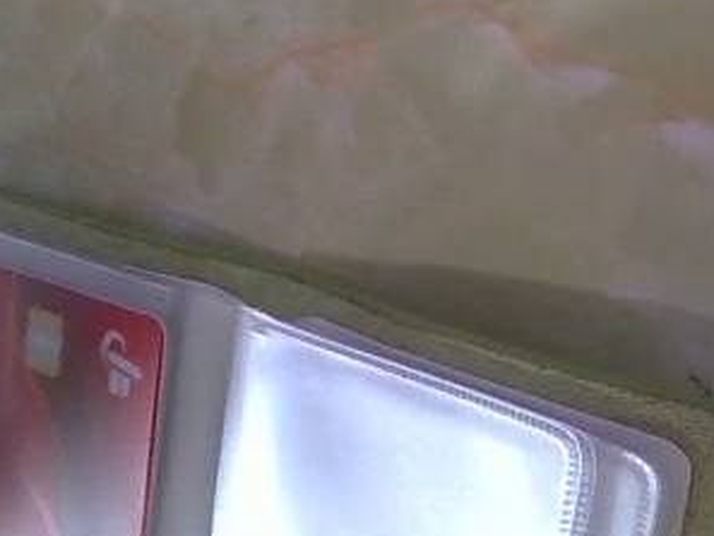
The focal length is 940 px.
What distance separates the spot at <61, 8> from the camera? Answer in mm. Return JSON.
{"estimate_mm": 176}
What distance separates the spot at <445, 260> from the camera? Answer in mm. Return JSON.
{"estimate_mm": 137}
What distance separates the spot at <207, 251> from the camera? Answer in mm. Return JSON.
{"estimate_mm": 163}
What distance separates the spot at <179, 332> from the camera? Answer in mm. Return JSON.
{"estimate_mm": 150}
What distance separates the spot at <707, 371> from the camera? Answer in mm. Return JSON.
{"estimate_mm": 117}
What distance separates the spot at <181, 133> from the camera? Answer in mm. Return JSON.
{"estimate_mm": 163}
